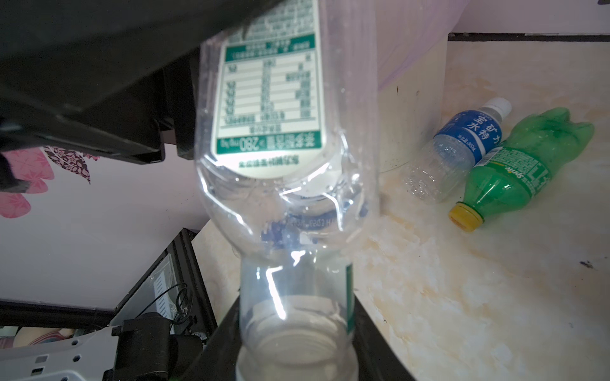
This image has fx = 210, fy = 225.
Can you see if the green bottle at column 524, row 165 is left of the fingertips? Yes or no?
No
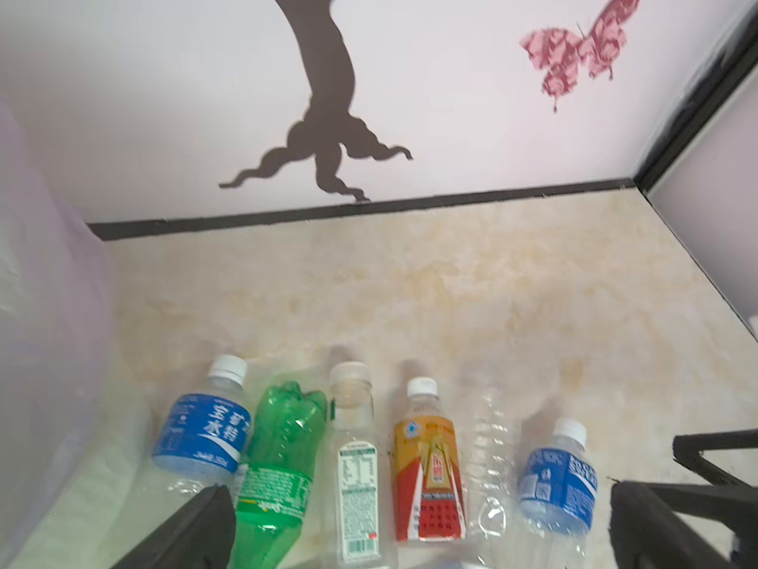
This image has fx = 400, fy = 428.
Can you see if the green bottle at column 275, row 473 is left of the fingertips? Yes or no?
Yes
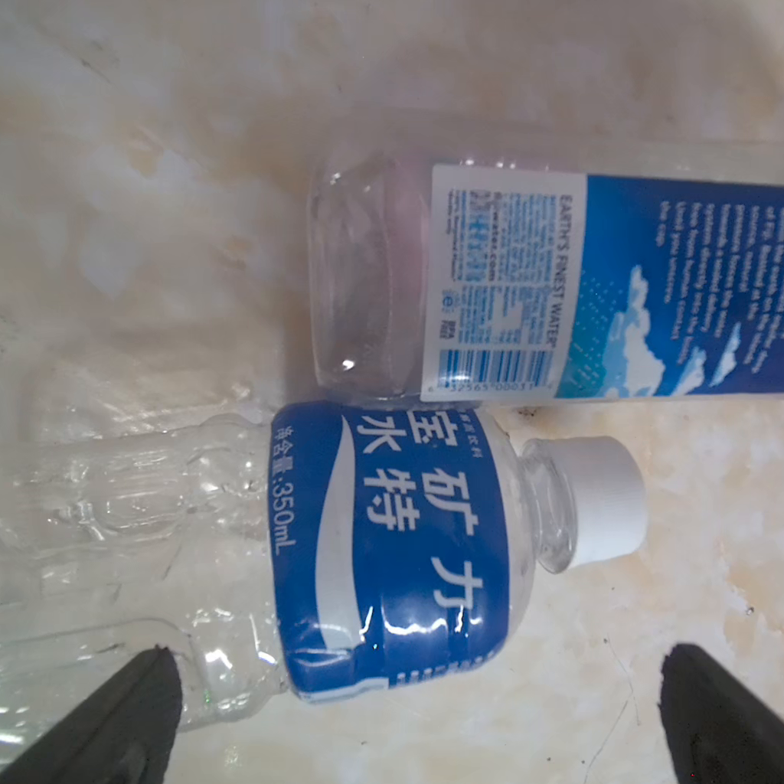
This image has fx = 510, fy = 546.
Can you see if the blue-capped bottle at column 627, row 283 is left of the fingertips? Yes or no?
No
